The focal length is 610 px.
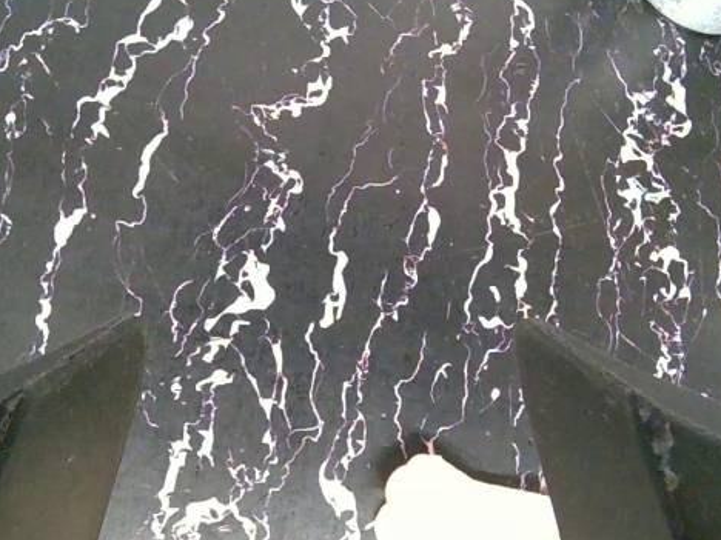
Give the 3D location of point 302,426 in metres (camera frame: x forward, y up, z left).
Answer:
(0.379, -0.098, 0.036)

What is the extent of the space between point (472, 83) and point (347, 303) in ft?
0.643

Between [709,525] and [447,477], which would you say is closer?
[709,525]

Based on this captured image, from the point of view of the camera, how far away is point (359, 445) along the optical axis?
38.4cm

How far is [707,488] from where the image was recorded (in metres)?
0.076

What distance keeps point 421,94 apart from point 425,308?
16.0cm

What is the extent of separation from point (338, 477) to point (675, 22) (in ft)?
1.485

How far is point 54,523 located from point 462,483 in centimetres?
30.1

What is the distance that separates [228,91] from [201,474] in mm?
255

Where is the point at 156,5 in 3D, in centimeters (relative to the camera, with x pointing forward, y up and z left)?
(42.1, 19.1, 14.7)

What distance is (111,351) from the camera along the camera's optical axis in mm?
126

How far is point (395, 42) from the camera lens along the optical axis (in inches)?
17.78

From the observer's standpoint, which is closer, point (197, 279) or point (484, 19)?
point (197, 279)

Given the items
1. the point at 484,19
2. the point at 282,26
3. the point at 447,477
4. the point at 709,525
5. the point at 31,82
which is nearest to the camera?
the point at 709,525

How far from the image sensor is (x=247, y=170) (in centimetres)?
40.8

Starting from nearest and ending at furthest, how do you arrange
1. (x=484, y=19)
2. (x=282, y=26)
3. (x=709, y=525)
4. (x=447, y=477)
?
(x=709, y=525), (x=447, y=477), (x=282, y=26), (x=484, y=19)

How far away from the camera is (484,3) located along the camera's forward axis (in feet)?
1.558

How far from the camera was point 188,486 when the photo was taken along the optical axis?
1.177 feet

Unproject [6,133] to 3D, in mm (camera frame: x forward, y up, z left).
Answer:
(381, 90, 232)

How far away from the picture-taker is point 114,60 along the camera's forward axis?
40.6 cm

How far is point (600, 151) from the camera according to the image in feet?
1.525

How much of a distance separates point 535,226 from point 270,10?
0.823ft

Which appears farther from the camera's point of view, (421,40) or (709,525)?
(421,40)
